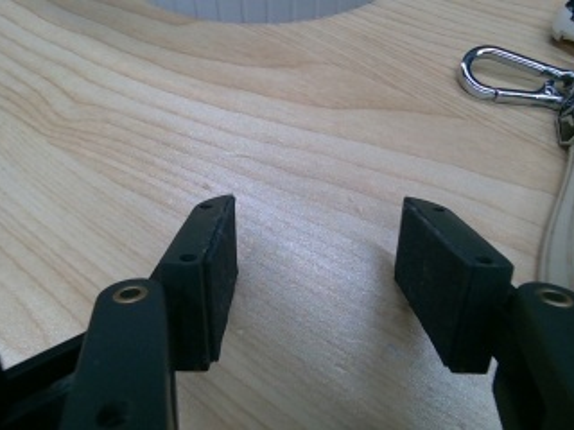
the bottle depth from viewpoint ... No bottle visible.
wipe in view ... No.
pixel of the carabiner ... x=506, y=74
